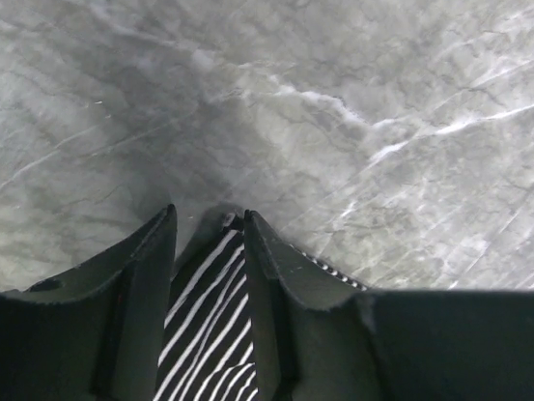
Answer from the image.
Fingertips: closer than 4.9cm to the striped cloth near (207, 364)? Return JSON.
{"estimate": false}
